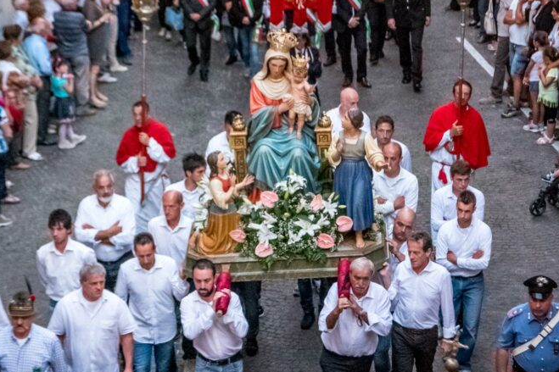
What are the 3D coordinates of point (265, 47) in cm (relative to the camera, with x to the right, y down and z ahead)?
(-21, -204, 2136)

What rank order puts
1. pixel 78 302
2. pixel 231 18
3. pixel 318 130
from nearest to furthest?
pixel 78 302
pixel 318 130
pixel 231 18

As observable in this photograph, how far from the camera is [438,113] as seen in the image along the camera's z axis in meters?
14.7

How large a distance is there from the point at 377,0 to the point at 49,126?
4949 mm

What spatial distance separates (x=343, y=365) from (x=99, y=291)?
193cm

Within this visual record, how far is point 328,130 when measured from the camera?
12883mm

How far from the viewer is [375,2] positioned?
20.4m

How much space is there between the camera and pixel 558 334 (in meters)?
10.6

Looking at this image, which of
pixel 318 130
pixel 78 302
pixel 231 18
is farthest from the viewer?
pixel 231 18

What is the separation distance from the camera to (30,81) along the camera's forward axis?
57.0 ft

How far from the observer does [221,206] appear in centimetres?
1228

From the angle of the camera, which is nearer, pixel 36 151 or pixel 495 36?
pixel 36 151

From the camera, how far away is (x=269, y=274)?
12.3 meters

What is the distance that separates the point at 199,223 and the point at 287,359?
1547 mm

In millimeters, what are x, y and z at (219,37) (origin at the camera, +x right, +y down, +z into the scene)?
(-947, -2334, 22755)

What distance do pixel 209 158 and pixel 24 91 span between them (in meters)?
5.37

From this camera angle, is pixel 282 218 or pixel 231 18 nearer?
pixel 282 218

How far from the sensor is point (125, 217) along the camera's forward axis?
12.9 metres

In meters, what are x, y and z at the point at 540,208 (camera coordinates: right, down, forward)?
(2.88, 0.25, 15.94)

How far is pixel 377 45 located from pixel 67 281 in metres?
9.92

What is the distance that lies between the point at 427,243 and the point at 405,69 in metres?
9.47

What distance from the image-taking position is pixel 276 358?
42.8ft

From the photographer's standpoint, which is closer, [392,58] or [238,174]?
[238,174]
